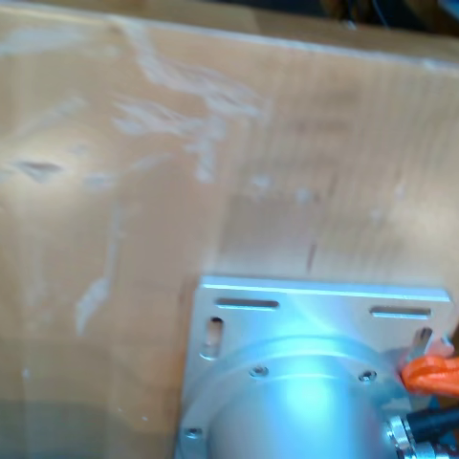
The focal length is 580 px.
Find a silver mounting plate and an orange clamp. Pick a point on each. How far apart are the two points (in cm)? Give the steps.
Silver mounting plate: pixel (321, 316), depth ≈ 28.1 cm
Orange clamp: pixel (455, 367), depth ≈ 29.6 cm
Difference across the image ≈ 7.5 cm
Depth difference = 29.6 - 28.1 = 1.5 cm
Total distance = sqrt(difference across the image^2 + depth difference^2) = sqrt(7.5^2 + 1.5^2) = 7.6 cm
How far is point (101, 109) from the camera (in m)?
0.226
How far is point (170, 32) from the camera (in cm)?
21.2
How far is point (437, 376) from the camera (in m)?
0.295
